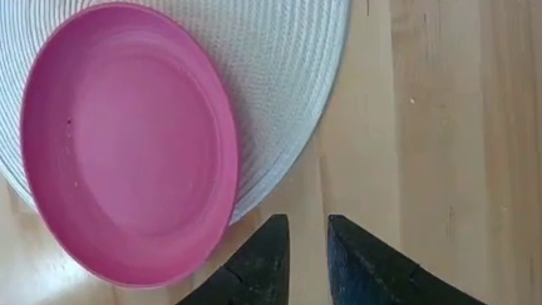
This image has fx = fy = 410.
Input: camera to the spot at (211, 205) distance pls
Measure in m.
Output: 0.270 m.
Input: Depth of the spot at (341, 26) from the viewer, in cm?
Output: About 23.3 cm.
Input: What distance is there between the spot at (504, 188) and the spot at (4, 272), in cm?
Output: About 44.3 cm, straight-line.
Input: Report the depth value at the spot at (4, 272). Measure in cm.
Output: Roughly 39.9 cm.
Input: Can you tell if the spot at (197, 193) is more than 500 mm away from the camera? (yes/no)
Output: No
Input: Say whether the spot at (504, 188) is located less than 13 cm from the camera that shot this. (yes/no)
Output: No
